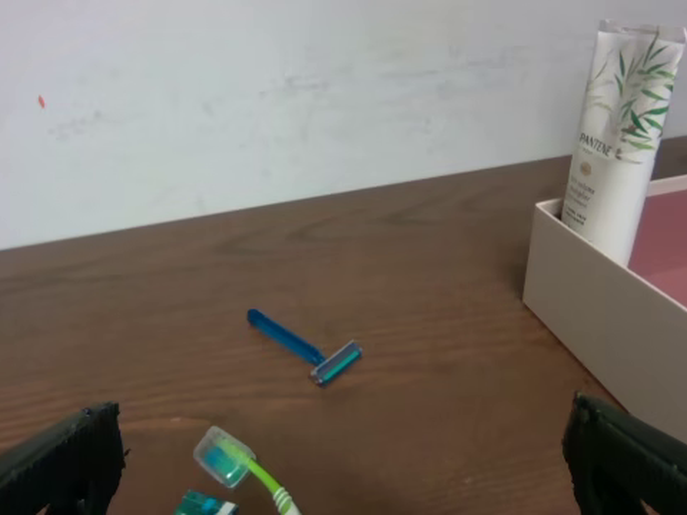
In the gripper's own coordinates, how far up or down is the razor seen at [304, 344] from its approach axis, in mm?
Down: 146 mm
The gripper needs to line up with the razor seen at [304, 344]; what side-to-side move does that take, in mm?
Left: 23 mm
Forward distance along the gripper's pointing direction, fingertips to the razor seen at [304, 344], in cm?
Approximately 22 cm
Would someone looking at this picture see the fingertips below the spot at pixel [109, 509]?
No
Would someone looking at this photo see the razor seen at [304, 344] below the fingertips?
No
